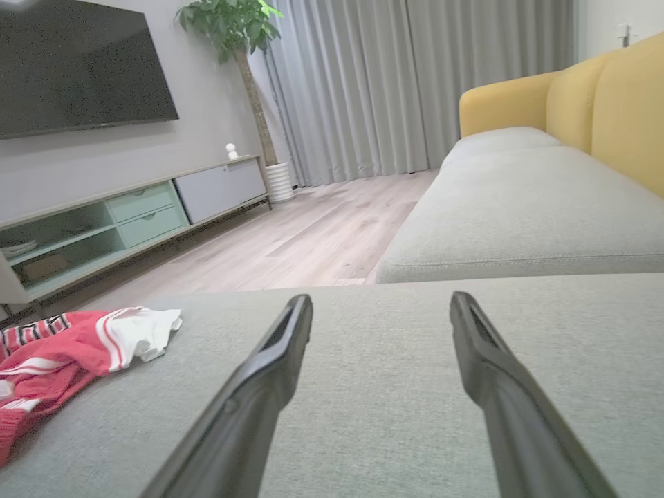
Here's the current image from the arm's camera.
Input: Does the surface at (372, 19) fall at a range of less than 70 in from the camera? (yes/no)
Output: no
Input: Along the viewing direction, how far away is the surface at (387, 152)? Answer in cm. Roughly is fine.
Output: Estimated at 365 cm.
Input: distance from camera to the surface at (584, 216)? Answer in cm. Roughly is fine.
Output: It's roughly 54 cm from the lens.
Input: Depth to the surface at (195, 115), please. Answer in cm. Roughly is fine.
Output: 300 cm, roughly.
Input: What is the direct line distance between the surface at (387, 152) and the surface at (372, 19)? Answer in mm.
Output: Around 1193 mm.
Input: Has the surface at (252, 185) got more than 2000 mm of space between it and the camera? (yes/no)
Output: yes
